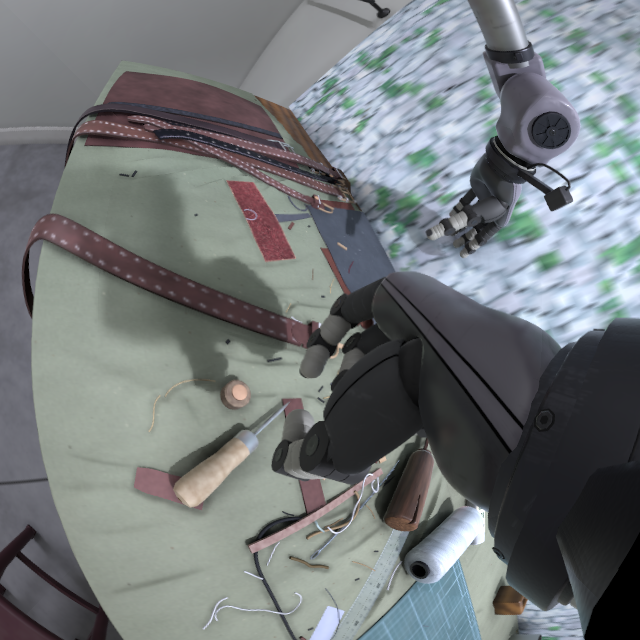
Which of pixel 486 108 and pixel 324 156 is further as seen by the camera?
pixel 324 156

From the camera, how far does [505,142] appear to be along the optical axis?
0.206 meters

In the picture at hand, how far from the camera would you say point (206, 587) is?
0.129 meters

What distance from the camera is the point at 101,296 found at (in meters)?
0.186

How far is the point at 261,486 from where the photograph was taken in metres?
0.200

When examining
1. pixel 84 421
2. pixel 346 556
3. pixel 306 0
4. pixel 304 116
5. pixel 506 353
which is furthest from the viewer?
pixel 306 0

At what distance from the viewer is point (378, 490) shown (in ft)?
0.872

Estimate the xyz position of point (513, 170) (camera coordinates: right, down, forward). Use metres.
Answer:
(0.206, -0.159, 0.222)

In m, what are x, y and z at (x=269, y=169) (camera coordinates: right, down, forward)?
(-0.083, -0.247, 0.415)

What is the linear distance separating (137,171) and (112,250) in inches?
5.21

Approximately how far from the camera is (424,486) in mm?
259

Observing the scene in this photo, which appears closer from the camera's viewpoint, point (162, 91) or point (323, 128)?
point (162, 91)

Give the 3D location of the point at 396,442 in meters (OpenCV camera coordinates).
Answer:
(0.023, 0.037, 0.078)

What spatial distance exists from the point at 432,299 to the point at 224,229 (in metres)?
0.282

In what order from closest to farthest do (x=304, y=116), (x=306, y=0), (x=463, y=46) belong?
(x=463, y=46) < (x=304, y=116) < (x=306, y=0)

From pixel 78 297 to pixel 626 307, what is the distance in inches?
25.73

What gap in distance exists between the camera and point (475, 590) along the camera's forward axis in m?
0.262

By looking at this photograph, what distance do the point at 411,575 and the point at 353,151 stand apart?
0.756 m

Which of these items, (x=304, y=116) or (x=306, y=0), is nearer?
(x=304, y=116)

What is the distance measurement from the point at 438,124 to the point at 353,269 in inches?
13.84

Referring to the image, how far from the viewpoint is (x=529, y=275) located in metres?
0.358

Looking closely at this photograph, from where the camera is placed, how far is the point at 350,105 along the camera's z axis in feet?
1.785

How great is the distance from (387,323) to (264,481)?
180 millimetres
